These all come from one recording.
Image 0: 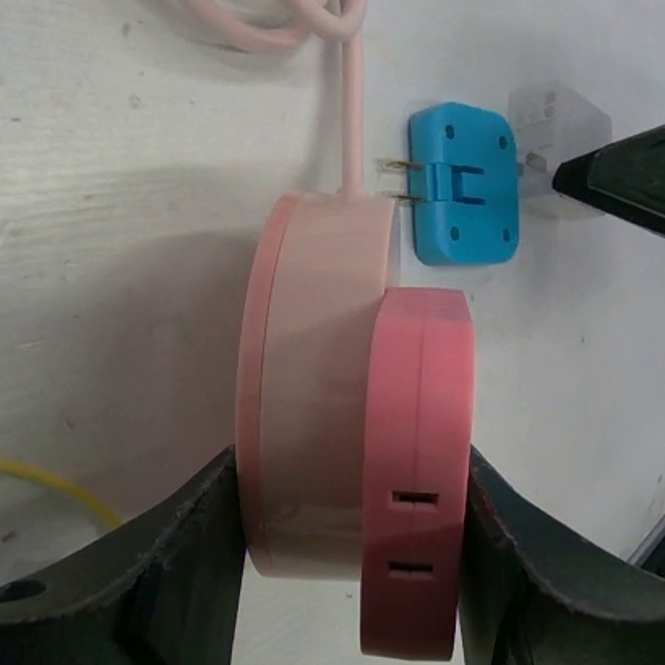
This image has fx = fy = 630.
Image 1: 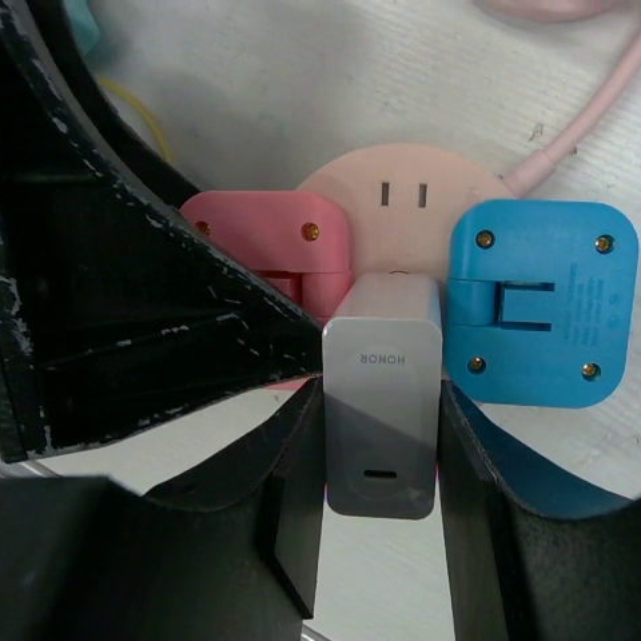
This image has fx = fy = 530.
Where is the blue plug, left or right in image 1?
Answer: right
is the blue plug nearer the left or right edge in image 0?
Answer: right
